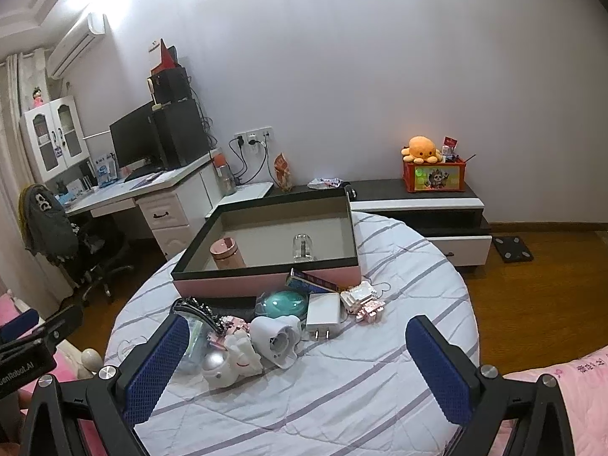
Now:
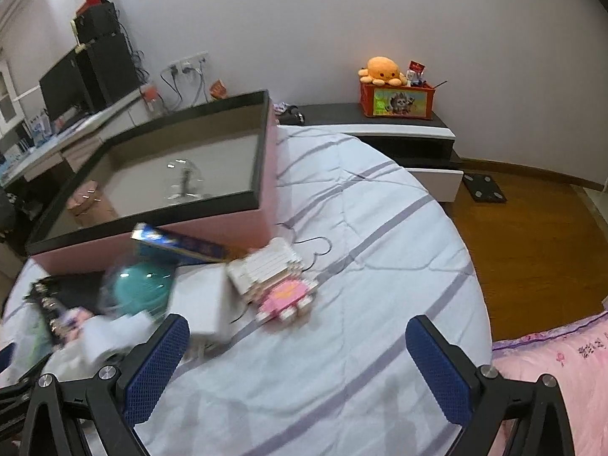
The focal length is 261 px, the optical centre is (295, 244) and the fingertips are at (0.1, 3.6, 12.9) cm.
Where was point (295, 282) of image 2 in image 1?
[375, 301]
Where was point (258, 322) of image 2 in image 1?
[356, 321]
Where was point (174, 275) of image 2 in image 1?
[308, 297]
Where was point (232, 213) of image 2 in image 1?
[342, 267]
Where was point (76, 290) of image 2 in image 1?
[221, 306]
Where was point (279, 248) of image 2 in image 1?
[366, 286]
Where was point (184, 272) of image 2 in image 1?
[315, 296]
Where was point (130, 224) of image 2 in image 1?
[273, 269]
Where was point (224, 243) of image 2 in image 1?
[335, 283]
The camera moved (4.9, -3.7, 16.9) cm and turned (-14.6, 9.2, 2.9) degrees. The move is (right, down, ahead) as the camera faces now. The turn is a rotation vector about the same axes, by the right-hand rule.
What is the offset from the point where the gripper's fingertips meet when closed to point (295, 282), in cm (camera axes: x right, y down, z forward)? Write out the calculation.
In image 1: (375, 301)
Lens distortion: too large to triangulate
Depth by eye ≈ 15.6 cm
Right of the camera = (x - centre x) × depth / focal length = (295 - 295) × 15.6 / 261 = 0.0 cm
Down from the camera = (y - centre y) × depth / focal length = (282 - 244) × 15.6 / 261 = 2.3 cm
From the fingertips = (right, down, depth) - fingertips = (0.0, 2.3, 15.6) - (0.1, 3.6, 12.9) = (-0.1, -1.3, 2.7) cm
Between the fingers? no
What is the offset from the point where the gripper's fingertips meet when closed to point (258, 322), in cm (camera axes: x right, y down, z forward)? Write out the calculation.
In image 1: (356, 321)
Lens distortion: small
With the camera's turn undone = (356, 321) rotated by (14.6, -9.2, -2.9) degrees = (313, 249)
Parallax in y = 249 - 322 = -73 px
Pixels from centre = 249 - 244 = 5 px
Depth = (focal length × move down - pixels from centre × move ahead) / parallax = (261 × (-3.7) - 5 × 16.9) / (-73) = (-965.7 - 84.5) / (-73) = -1050.2 / (-73) = 14.4 cm
Right of the camera ≈ -2.1 cm
Down from the camera ≈ 4.5 cm
From the fingertips = (right, down, depth) - fingertips = (-2.1, 4.5, 14.4) - (0.1, 3.6, 12.9) = (-2.2, 0.9, 1.5) cm
Between the fingers? maybe
